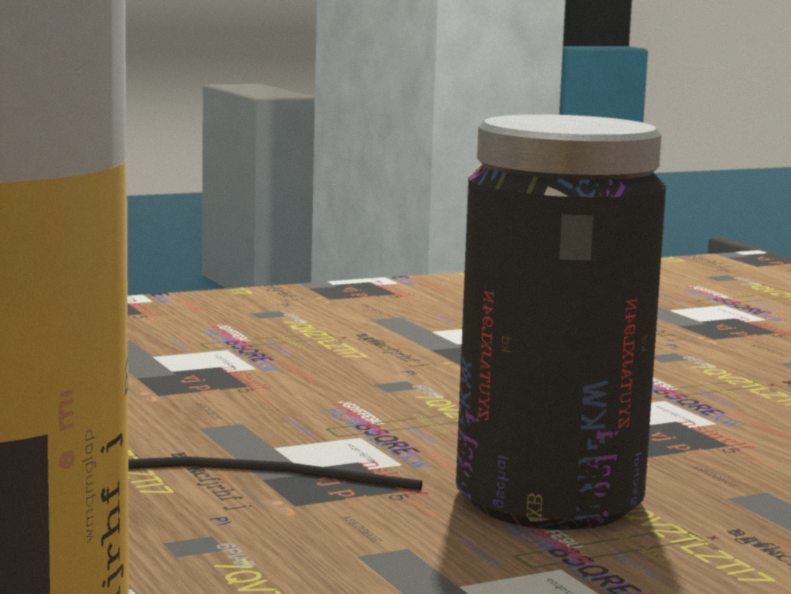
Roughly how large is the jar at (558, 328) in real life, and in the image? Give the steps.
Physical size: about 14.4 cm
Endpoints: (548, 528), (570, 115)
Apparent size = sqrt((570 - 548)^2 + (528 - 115)^2) = 414 px
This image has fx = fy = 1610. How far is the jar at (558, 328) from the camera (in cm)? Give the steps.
Distance from the camera = focal length * physical size / apparent size = 1610 * 14.4 / 414 = 56.0 cm
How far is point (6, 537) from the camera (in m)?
0.320
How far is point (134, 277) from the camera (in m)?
4.088
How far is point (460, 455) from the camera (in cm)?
57.2
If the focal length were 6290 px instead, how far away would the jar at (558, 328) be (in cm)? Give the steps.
Distance from the camera = focal length * physical size / apparent size = 6290 * 14.4 / 414 = 218.8 cm
